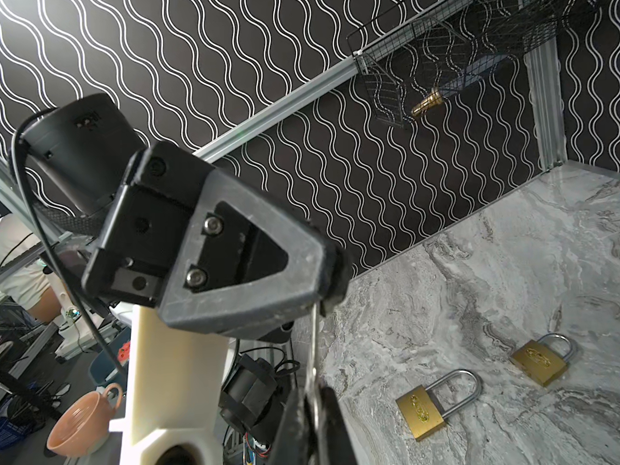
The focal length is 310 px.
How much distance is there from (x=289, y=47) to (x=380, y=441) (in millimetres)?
619

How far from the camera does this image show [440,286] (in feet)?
1.927

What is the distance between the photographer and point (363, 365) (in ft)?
1.759

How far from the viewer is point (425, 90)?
637 millimetres

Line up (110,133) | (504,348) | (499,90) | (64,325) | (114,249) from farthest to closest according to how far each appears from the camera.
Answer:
(64,325) > (499,90) > (504,348) > (110,133) > (114,249)

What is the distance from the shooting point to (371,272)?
71.1cm

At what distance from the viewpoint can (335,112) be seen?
624 mm

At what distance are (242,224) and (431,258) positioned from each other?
599 mm

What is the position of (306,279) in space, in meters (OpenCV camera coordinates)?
(-0.001, 0.013, 0.089)

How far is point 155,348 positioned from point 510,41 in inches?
27.66

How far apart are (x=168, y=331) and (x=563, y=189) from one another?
2.521ft

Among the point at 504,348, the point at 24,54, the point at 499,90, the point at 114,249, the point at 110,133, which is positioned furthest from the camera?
the point at 499,90

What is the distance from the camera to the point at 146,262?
13.8cm

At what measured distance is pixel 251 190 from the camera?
12.1 centimetres

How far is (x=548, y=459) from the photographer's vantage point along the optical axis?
1.108 ft

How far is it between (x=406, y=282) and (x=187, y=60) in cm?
57.1

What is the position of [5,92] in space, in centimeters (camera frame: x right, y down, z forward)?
(-50.9, -21.9, 51.2)

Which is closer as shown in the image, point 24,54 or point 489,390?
point 489,390

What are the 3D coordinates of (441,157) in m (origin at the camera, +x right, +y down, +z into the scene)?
(0.303, -0.161, 0.708)

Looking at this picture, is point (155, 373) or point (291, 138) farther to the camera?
point (291, 138)

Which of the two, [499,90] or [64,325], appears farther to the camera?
[64,325]

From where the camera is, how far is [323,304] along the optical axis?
91 millimetres

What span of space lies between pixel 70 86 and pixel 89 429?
0.635 metres
